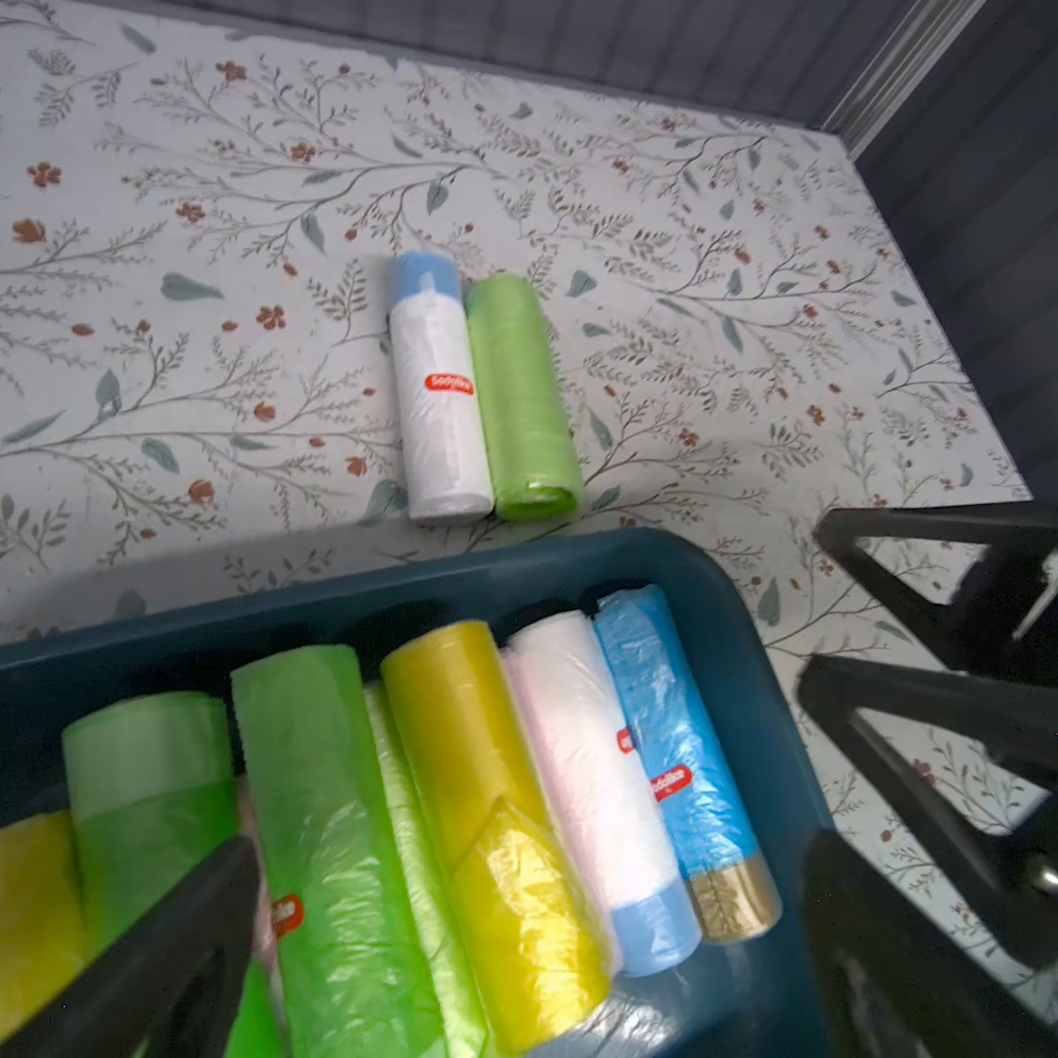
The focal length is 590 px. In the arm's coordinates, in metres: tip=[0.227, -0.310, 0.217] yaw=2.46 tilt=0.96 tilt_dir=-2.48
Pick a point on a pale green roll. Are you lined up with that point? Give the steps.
Pale green roll: pixel (429, 901)
Where the gripper would land if it went straight down: (404, 848)
Gap right in the picture ≈ 0.009 m
Gap up in the picture ≈ -0.016 m
Picture right, in the arm's axes = (cos(yaw), sin(yaw)) = (cos(2.46), sin(2.46)) = (-0.777, 0.630)
Picture up, in the arm's axes = (-sin(yaw), cos(yaw)) = (-0.630, -0.777)
Move = gap right * picture right + gap up * picture up = 0.009 * (-0.777, 0.630) + (-0.016) * (-0.630, -0.777) = (0.003, 0.018) m
New position = tip + move = (0.227, -0.310) + (0.003, 0.018) = (0.230, -0.292) m
Distance to move = sqrt(0.003^2 + 0.018^2) = 0.018 m
Lined up (within 0.02 m)? 0.018 < 0.02, so yes
